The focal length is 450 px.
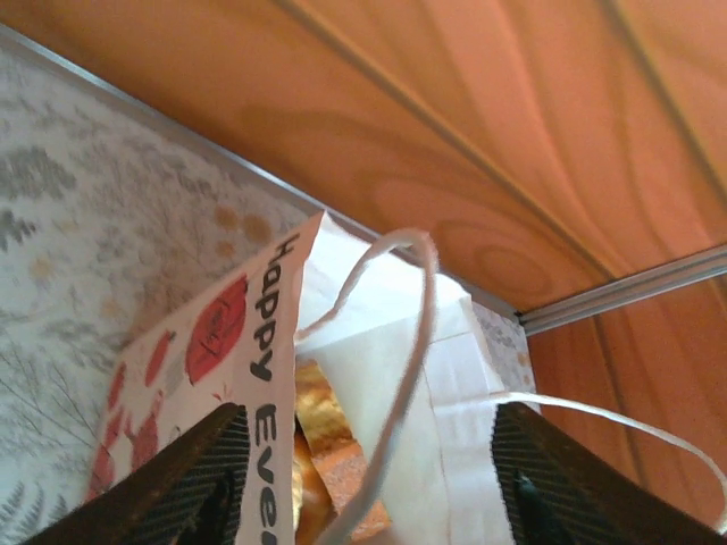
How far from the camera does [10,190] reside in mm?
352

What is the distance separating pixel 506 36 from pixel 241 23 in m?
0.258

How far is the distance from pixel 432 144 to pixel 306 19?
21.2cm

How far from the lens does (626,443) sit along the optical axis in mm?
734

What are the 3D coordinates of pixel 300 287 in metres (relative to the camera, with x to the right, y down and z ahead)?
(-0.024, 0.006, 0.170)

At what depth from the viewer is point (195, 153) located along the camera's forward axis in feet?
1.626

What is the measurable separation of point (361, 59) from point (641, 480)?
75.0cm

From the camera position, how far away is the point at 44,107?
396mm

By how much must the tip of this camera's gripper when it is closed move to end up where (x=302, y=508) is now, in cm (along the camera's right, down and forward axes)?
(-3.3, 8.9, 13.1)

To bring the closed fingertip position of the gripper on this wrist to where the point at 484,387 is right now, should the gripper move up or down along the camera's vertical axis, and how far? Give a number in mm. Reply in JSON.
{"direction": "down", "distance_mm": 31}

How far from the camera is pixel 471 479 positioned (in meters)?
0.237

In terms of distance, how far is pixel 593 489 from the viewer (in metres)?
0.057

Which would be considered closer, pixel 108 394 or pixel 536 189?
pixel 108 394

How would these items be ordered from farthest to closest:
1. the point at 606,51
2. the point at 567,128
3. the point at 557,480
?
the point at 567,128, the point at 606,51, the point at 557,480

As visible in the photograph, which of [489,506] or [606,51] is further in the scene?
[606,51]

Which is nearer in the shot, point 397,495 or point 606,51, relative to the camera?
point 397,495

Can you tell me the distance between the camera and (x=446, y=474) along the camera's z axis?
24.7cm

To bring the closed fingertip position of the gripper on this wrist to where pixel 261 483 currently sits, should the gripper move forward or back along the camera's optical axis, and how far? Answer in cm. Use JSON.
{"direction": "forward", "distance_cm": 5.5}

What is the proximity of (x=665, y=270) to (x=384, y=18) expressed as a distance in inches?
25.99

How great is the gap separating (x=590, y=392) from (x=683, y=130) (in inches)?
19.01

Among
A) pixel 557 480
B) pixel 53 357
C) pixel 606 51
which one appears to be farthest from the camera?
pixel 606 51

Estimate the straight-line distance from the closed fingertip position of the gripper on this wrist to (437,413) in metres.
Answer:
0.177

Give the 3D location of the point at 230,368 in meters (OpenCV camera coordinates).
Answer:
(-0.058, 0.042, 0.192)

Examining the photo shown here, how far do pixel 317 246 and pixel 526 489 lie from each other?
5.40 inches

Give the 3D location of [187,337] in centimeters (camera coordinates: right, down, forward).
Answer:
(-9.8, 3.7, 24.6)

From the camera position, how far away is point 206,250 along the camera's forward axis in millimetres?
456

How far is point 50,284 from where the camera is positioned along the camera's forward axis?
346 mm
